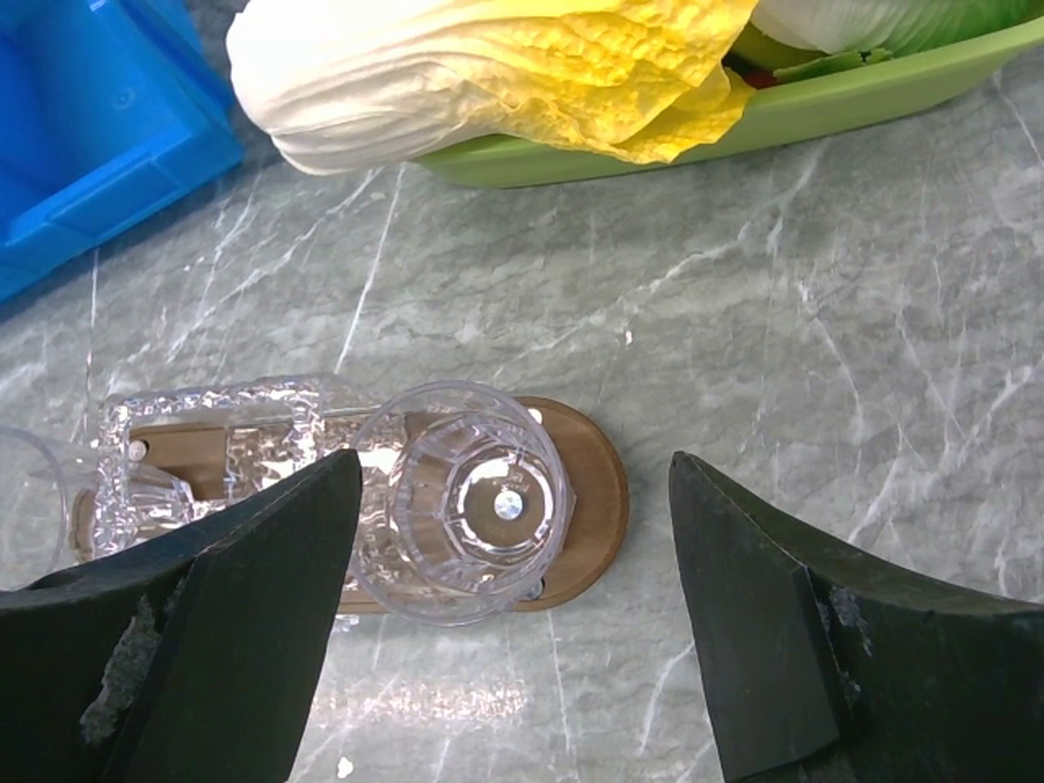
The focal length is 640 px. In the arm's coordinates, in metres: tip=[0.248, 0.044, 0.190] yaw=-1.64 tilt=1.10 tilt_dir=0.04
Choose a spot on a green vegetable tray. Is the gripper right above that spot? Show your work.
Green vegetable tray: at (818, 106)
Spot straight below the gripper: (598, 496)
Offset right in the image ≈ 0.105 m
Offset up in the image ≈ 0.165 m
Image right, in the arm's axes = (cos(yaw), sin(yaw)) = (cos(-1.64), sin(-1.64)) = (-0.069, -0.998)
Image up, in the arm's axes = (-sin(yaw), cos(yaw)) = (0.998, -0.069)
Move = offset right * image right + offset up * image up = 0.105 * (-0.069, -0.998) + 0.165 * (0.998, -0.069) = (0.157, -0.116) m
New position = tip + move = (0.248, 0.044) + (0.157, -0.116) = (0.405, -0.072) m
Distance to move = sqrt(0.157^2 + (-0.116)^2) = 0.195 m
Lined up (within 0.02 m)? 0.195 >= 0.02, so no
